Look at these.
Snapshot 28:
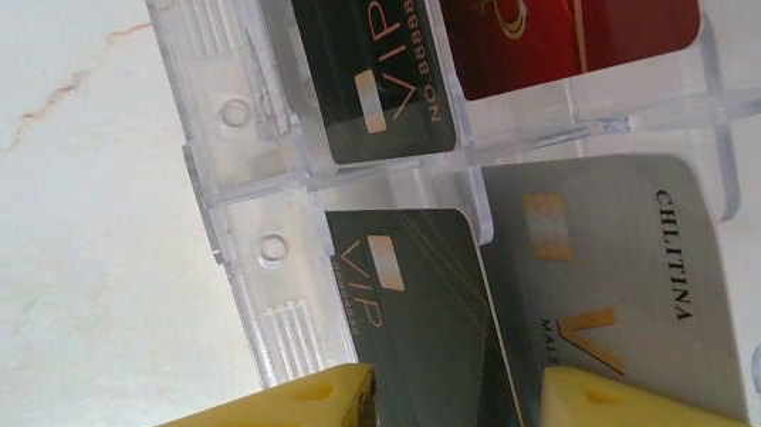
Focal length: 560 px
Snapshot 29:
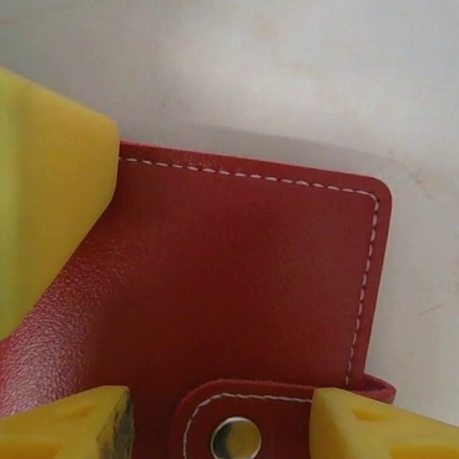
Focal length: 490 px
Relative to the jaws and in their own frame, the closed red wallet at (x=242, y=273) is 0.4 centimeters right, 2.4 centimeters up and 1.1 centimeters forward.
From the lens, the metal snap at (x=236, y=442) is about 9.2 centimeters away.
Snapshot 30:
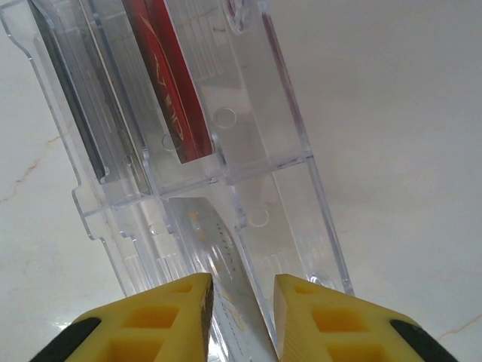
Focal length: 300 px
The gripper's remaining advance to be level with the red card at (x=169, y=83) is 3.9 centimeters.
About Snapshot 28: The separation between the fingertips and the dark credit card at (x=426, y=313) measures 1.4 centimeters.
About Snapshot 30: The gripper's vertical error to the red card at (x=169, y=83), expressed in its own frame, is 5.6 centimeters up.
